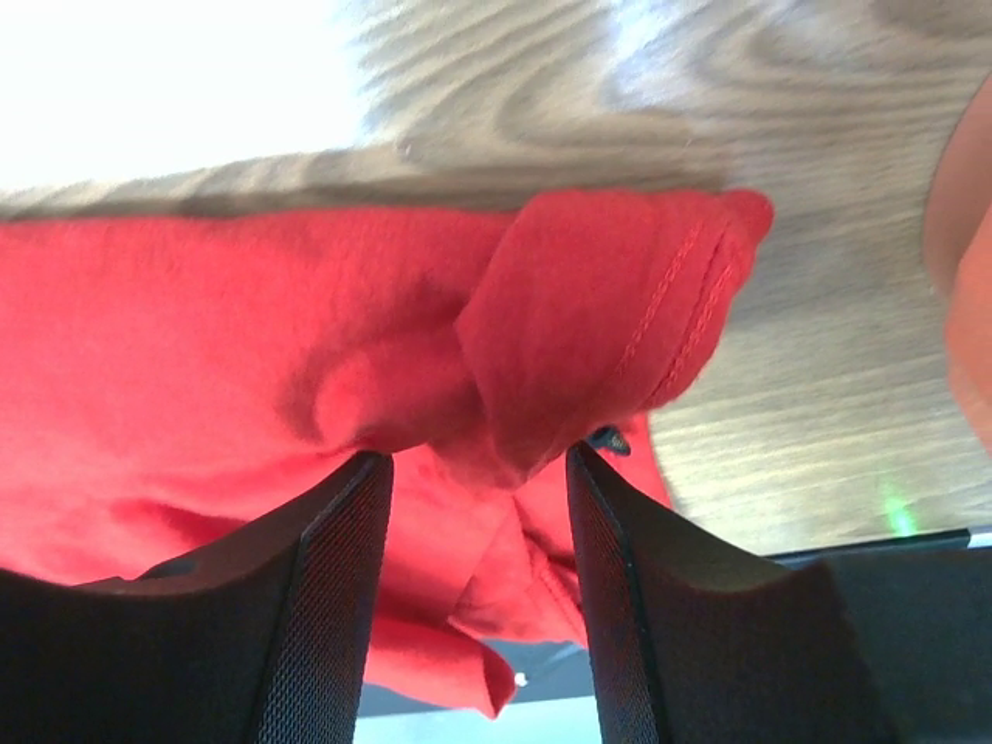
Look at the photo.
end effector to the red cloth at x=197, y=365 axial (m) = 0.005
